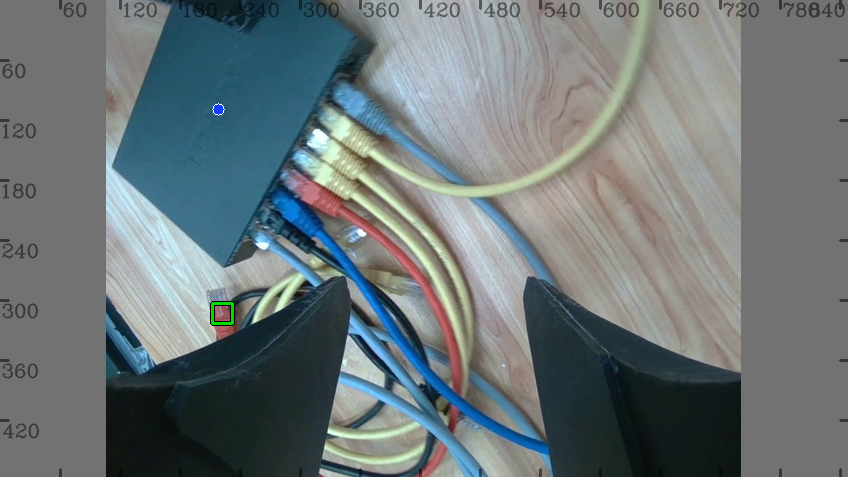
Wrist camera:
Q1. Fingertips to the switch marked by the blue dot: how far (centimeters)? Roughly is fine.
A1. 17 cm

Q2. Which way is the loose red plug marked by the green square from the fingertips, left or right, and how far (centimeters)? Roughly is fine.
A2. Left 15 cm

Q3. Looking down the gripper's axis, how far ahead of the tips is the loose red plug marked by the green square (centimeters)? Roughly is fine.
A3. 7 cm

